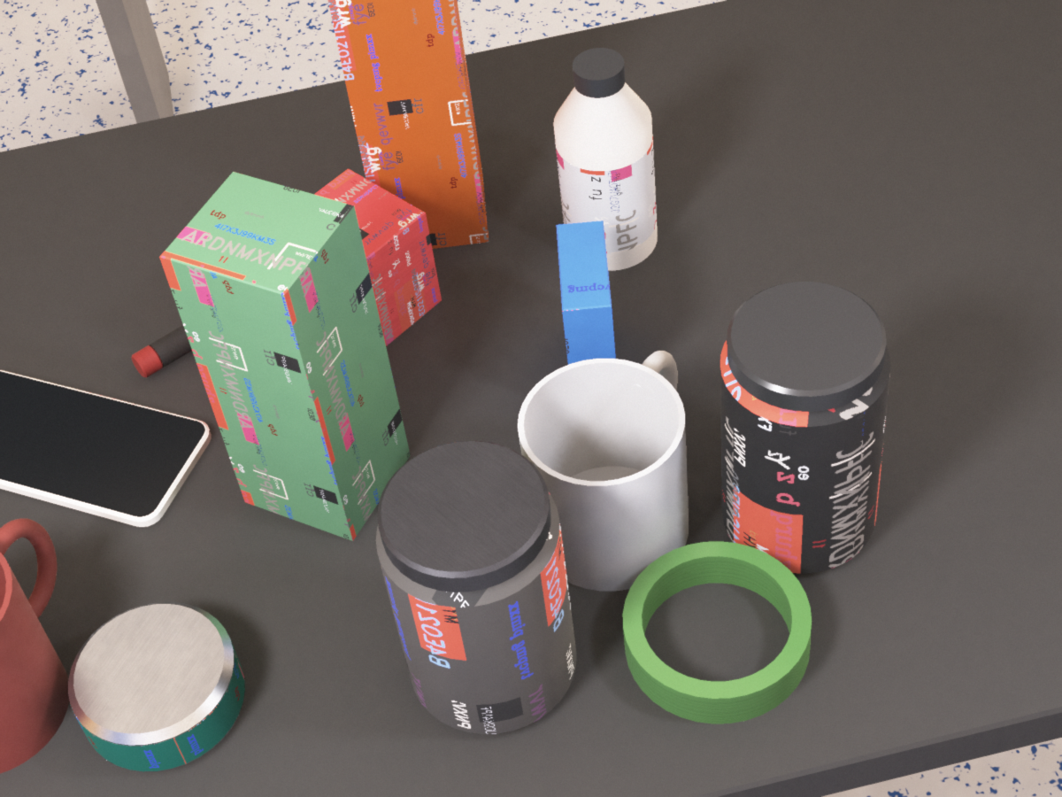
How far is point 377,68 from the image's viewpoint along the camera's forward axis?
1.00 meters

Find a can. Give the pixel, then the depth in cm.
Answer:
(157, 686), 86.5 cm

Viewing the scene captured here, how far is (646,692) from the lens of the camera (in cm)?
87.5

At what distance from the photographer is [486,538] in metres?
0.78

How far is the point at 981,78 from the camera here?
1170mm

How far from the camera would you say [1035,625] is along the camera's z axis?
0.88 meters

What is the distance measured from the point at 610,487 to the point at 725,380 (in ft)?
0.26

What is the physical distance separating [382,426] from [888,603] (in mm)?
288

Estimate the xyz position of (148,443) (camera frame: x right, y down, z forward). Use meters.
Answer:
(-0.224, 0.026, 1.009)

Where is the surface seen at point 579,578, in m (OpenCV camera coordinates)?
(0.026, 0.096, 0.918)

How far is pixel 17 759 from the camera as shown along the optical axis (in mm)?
879

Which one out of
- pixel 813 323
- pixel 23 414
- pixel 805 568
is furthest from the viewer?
pixel 23 414

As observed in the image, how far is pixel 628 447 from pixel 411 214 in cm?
19.5

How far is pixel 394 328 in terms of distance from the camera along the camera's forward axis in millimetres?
1052

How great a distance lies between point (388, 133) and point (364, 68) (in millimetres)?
50

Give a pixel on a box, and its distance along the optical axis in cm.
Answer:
(585, 291), 94.7 cm

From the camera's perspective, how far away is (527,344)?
104.5 cm

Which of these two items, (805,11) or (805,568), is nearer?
(805,568)

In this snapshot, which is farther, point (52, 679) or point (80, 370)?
point (80, 370)
